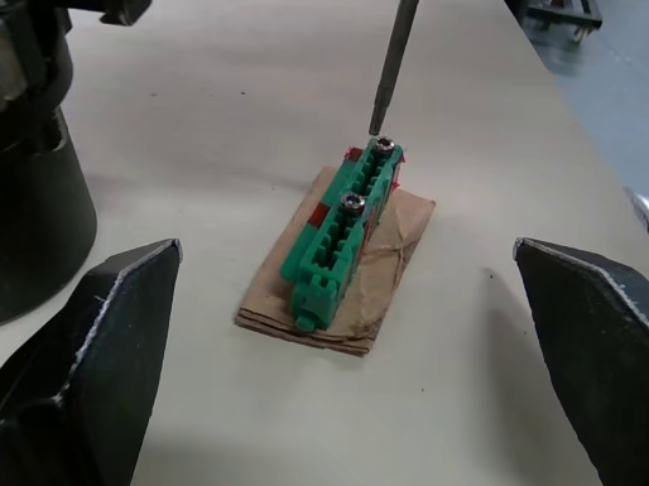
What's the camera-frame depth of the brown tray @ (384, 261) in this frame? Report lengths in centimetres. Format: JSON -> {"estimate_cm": 10.8}
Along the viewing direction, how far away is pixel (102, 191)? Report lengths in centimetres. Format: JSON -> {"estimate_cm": 11.8}
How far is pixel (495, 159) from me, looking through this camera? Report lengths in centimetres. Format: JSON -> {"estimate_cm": 14.2}
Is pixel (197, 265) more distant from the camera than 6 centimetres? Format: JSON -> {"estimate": true}
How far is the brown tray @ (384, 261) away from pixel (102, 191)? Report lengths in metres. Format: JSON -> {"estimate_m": 0.069}
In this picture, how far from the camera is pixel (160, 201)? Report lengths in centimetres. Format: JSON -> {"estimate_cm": 11.8}
